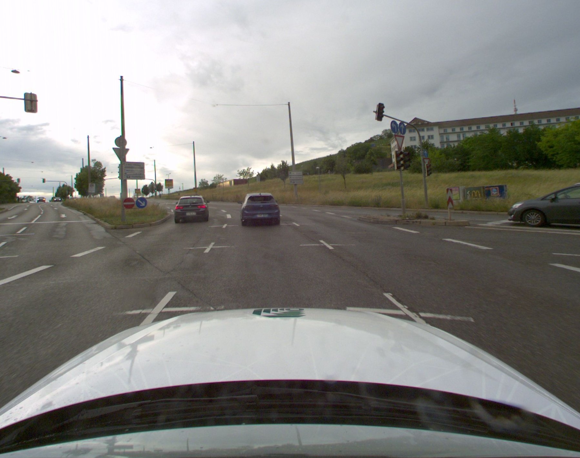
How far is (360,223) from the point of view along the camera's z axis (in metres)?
13.6

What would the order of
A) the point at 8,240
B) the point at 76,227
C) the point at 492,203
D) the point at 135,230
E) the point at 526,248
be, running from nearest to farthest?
1. the point at 526,248
2. the point at 8,240
3. the point at 135,230
4. the point at 76,227
5. the point at 492,203

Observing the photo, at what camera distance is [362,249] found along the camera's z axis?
8.02m

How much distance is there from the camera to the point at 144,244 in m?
9.78

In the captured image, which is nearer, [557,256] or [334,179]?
[557,256]

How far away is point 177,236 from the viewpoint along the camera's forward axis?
11.4 metres

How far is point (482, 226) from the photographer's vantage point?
11.8 metres

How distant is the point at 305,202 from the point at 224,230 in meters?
20.4

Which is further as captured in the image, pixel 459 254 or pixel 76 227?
pixel 76 227

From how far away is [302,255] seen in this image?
7.42 m

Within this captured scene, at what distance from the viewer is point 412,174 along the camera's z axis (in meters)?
53.0

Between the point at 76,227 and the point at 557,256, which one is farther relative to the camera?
the point at 76,227

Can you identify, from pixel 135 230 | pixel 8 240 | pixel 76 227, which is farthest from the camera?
pixel 76 227

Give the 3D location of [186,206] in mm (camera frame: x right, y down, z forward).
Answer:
(-5284, -1165, 15652)

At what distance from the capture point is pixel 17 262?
734cm

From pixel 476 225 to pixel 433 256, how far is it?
684 centimetres

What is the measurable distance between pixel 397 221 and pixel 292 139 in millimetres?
25349

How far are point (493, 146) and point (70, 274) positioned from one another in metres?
76.0

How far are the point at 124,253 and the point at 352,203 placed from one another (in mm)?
21024

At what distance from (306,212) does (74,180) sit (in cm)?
6951

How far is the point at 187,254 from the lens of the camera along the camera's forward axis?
8309mm

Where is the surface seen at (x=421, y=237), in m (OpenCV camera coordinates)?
(3.81, 0.22, 9.48)

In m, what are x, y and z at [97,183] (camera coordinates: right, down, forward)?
(-36.83, -8.58, 57.33)
